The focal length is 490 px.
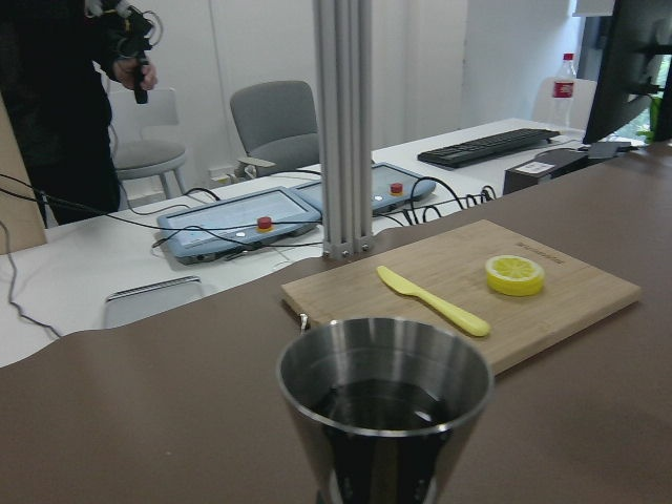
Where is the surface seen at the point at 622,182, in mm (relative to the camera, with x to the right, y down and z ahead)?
(510, -130, 870)

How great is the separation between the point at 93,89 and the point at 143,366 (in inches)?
42.55

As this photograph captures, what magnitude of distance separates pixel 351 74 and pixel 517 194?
417 mm

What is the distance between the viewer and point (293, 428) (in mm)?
406

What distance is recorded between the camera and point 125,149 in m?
1.84

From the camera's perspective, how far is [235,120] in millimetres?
2029

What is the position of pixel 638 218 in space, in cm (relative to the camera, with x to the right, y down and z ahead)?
(45.2, -5.4, 72.8)

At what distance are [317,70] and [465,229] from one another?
0.30m

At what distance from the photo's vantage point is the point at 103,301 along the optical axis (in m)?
0.81

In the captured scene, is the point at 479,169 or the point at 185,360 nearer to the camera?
the point at 185,360

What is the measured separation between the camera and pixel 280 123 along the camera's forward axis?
7.124ft

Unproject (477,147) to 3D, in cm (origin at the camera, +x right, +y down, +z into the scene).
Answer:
(40.2, -30.7, 139.7)

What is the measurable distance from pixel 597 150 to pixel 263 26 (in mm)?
1821

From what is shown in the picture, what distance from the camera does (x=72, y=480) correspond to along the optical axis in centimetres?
37.1

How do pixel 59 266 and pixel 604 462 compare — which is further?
pixel 59 266

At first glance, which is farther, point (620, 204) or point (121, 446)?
point (620, 204)

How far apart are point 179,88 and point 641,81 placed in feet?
6.32

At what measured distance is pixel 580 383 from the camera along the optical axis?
0.43 m

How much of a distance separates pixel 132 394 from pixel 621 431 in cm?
42.0

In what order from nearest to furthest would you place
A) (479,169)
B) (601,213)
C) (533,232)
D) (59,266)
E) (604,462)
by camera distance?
(604,462), (533,232), (601,213), (59,266), (479,169)

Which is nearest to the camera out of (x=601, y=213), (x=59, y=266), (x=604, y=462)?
(x=604, y=462)

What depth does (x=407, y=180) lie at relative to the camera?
3.838ft

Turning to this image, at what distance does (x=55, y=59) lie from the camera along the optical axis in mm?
1189
